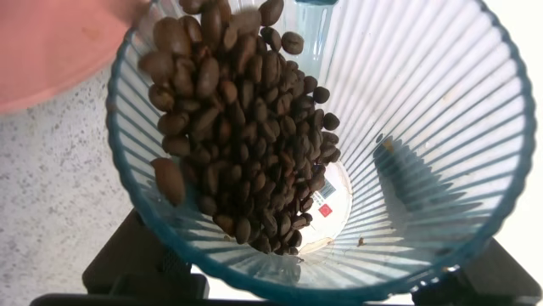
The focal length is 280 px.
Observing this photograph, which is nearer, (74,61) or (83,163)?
(74,61)

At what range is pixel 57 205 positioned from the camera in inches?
8.07

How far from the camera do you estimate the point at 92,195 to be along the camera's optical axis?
239mm

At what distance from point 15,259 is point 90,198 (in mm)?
63

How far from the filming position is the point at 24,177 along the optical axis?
0.550 ft

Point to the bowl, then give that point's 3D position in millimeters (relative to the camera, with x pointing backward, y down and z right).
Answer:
(50,51), at (-89, -34, -72)

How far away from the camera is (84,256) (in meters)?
0.272

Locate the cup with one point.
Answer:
(406,127)

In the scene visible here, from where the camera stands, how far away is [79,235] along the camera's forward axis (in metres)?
0.248

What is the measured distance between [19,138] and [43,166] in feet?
0.100

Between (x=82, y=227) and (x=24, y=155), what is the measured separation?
0.111m

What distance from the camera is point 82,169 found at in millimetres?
212

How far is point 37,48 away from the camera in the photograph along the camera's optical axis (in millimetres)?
88

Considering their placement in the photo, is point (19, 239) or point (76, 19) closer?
point (76, 19)

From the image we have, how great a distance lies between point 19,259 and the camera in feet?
0.639

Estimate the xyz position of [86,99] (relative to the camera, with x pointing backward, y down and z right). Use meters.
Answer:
(-0.184, -0.038, -0.123)

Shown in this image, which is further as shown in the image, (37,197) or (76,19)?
(37,197)

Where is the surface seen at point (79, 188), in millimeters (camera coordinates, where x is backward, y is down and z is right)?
(-219, 26, -152)

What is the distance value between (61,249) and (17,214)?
0.073m
